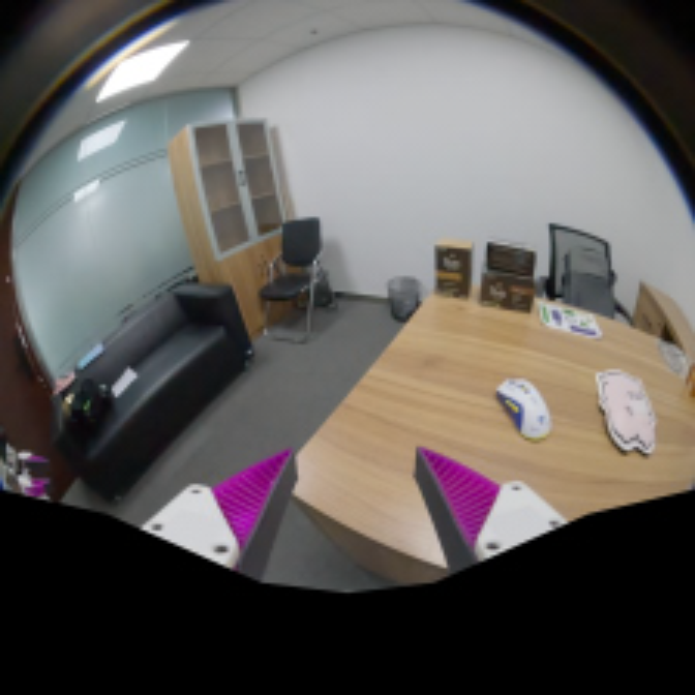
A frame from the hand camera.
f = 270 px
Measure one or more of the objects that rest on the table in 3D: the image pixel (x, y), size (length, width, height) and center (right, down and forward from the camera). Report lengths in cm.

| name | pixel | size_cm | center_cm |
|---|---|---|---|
| white computer mouse | [529, 411] | [10.7, 5.9, 3.6] | [27.3, 9.6, 34.5] |

